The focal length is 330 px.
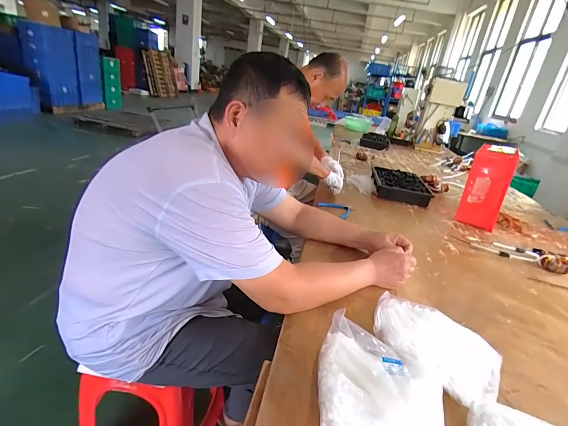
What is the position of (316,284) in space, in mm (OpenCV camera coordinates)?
(66, 142, 647)

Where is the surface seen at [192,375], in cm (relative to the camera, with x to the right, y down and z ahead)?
(-20.7, 37.2, 75.3)

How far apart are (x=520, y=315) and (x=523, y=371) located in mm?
210

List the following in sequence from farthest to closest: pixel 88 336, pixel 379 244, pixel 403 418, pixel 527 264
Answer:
pixel 527 264
pixel 379 244
pixel 88 336
pixel 403 418

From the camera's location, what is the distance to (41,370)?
131.9 cm

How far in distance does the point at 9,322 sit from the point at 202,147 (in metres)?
1.467

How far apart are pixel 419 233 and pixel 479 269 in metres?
0.240

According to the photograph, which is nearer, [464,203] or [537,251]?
[537,251]

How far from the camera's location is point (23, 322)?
146.8cm

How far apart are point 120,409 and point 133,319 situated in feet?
2.323

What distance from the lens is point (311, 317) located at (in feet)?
2.111

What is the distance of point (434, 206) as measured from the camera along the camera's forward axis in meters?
1.415

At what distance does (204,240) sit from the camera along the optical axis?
585 mm

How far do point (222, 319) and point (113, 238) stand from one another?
1.083 feet

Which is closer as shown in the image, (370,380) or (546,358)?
(370,380)

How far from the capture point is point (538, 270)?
3.172 feet

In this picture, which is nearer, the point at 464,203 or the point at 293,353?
the point at 293,353

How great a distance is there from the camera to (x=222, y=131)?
2.156 ft

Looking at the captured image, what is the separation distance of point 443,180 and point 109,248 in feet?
5.201

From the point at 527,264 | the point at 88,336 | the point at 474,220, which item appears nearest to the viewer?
the point at 88,336

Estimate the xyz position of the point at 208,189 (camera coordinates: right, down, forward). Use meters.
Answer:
(-0.126, -0.039, 0.555)

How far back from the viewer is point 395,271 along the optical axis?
2.436 ft

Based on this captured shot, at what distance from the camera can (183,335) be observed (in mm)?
753
